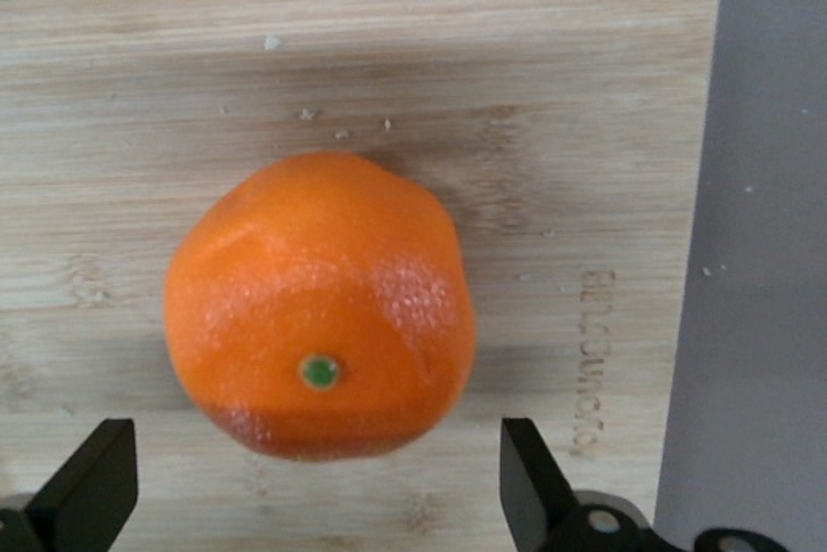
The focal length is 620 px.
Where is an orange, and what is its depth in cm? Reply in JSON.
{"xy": [319, 318], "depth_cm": 12.2}
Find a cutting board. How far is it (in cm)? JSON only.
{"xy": [58, 134], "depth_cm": 17.1}
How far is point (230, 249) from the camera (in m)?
0.129
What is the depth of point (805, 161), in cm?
18.3
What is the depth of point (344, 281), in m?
0.121
